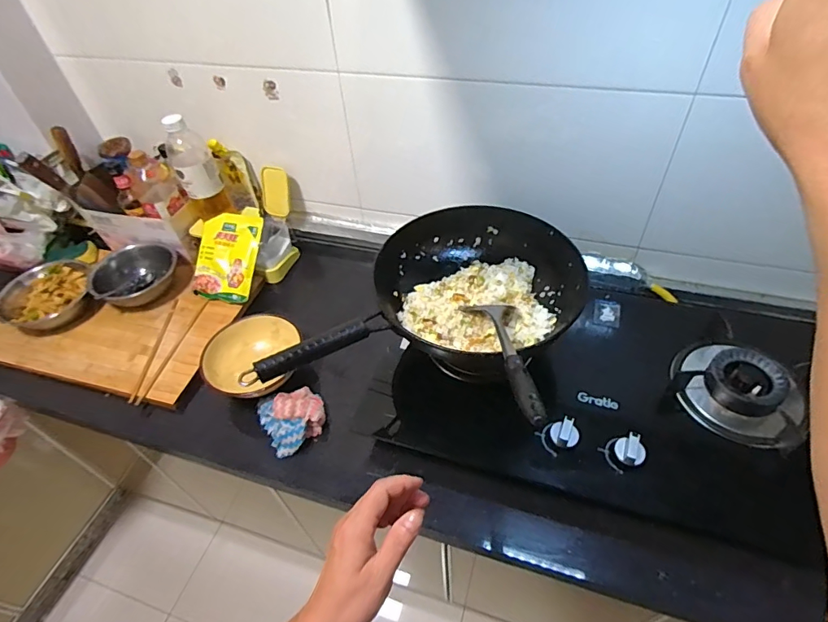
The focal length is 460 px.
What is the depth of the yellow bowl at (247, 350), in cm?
84.7
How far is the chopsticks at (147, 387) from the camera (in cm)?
91.5
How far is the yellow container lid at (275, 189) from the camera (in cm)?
103.7
